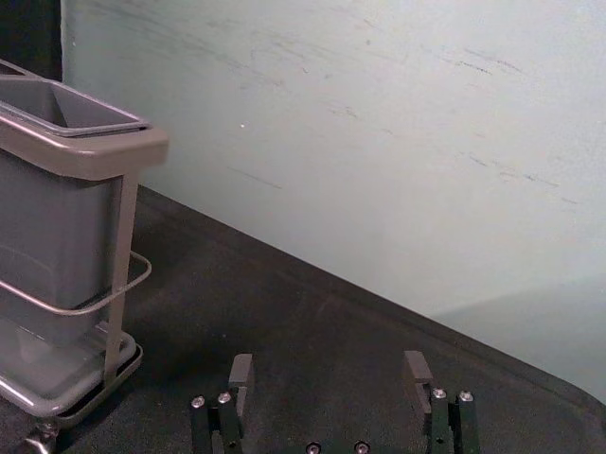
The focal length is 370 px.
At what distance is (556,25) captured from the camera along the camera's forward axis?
0.52 metres

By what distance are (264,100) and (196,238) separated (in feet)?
1.23

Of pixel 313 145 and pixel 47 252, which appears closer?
pixel 47 252

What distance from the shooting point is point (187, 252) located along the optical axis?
1.261 feet

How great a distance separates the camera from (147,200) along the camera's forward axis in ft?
1.47

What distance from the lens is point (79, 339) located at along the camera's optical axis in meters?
0.23

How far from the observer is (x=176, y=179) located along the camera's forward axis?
2.667ft

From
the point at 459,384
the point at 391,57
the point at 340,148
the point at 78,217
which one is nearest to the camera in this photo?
the point at 78,217

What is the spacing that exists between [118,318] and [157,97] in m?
0.66

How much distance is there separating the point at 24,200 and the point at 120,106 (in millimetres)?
729

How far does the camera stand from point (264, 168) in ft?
2.43

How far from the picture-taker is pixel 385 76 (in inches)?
24.06

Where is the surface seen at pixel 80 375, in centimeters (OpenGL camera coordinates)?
(-13.1, -8.7, -21.8)

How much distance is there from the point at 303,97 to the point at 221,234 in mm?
347

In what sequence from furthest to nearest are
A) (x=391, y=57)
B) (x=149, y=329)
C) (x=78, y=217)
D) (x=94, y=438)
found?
(x=391, y=57)
(x=149, y=329)
(x=94, y=438)
(x=78, y=217)

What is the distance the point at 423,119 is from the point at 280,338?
0.46 m

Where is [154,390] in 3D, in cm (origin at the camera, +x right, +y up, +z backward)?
(-9.7, -10.6, -24.2)

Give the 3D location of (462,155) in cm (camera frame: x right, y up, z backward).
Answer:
(26.6, 12.0, -61.6)

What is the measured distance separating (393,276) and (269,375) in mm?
498

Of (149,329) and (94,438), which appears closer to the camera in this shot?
(94,438)

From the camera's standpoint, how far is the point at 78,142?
138 mm

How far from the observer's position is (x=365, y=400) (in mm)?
290

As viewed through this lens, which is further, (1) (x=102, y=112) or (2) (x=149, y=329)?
(2) (x=149, y=329)
